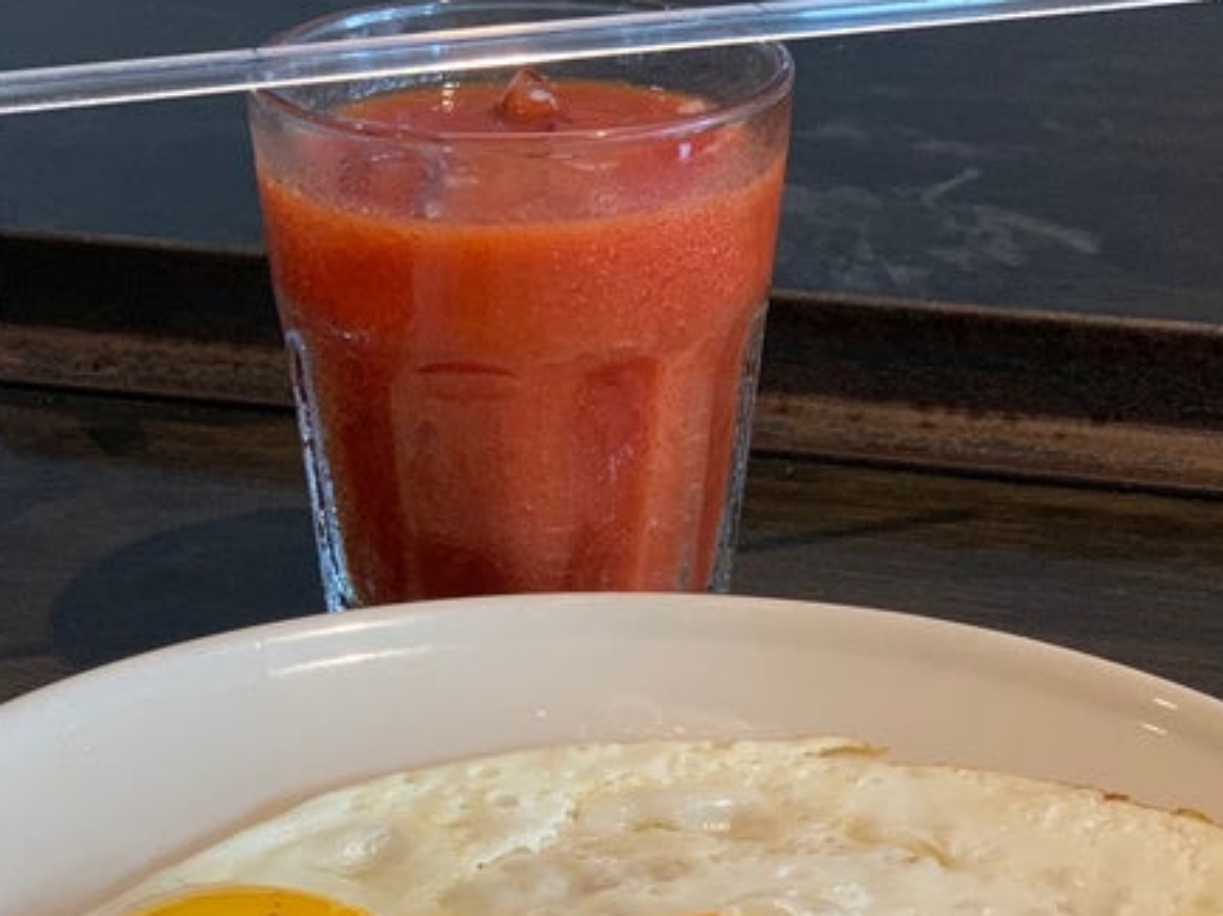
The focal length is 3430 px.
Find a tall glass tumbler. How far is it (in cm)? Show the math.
Location: (522, 305)
Endpoints: (500, 587), (550, 1)
Size in pixels = √((550 - 500)² + (587 - 1)²) = 588 px
Real size ≈ 8.8 cm
Distance from the camera = focal length × real size / size in pixels = 3430 × 8.8 / 588 = 51.3 cm
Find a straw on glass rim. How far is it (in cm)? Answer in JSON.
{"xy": [559, 43], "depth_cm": 50.5}
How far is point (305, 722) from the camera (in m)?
0.47
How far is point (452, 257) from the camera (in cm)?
49.5
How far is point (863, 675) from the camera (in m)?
0.48
